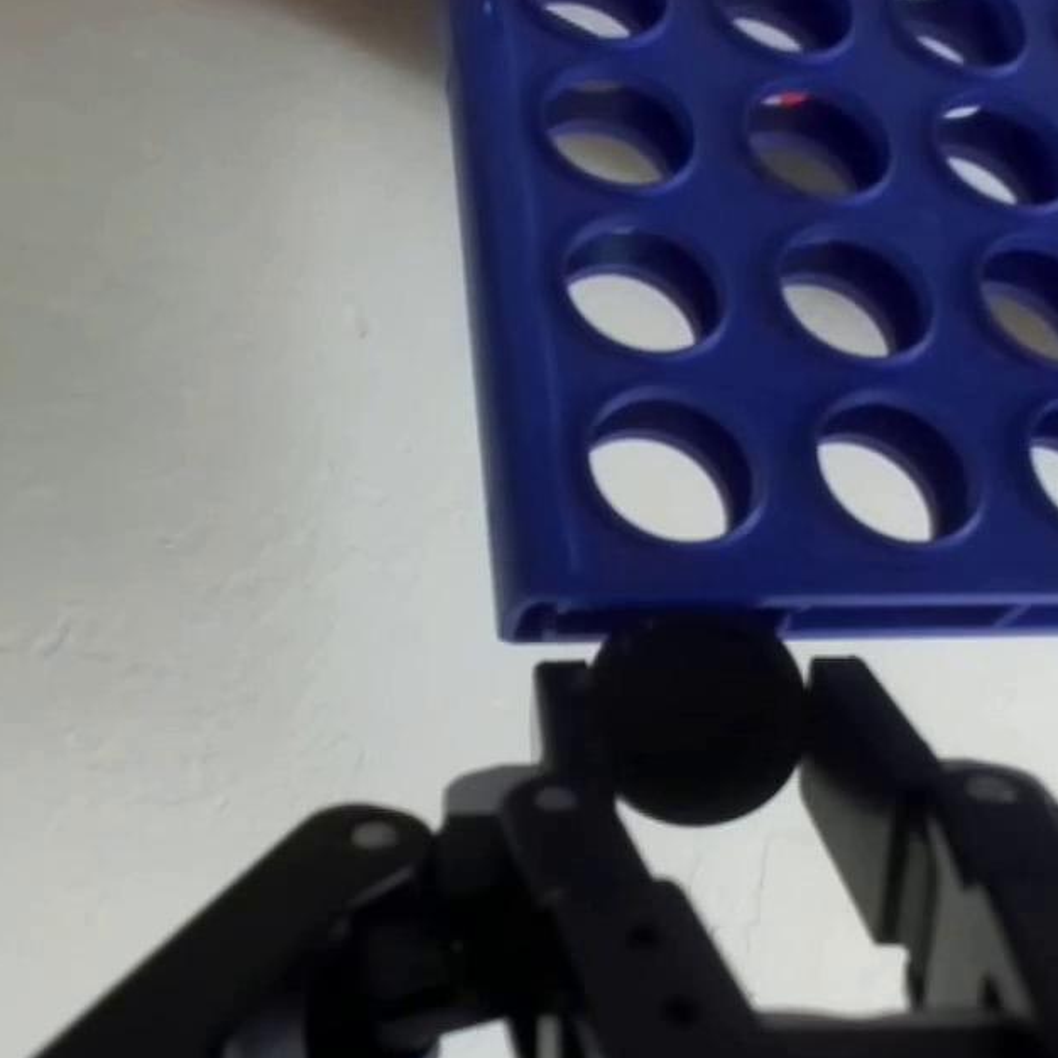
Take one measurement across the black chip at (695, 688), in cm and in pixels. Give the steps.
Actual size: about 2.8 cm
Opposite edges: (695, 614), (695, 825)
Apparent size = 825 - 614 = 211 px
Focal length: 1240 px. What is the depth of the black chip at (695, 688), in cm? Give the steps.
Depth = focal length * actual size / apparent size = 1240 * 2.8 / 211 = 16.5 cm
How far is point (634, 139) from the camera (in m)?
0.20
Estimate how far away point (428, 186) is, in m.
0.38
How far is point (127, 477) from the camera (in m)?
0.30
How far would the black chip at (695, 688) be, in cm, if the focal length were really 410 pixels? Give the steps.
Depth = focal length * actual size / apparent size = 410 * 2.8 / 211 = 5.4 cm
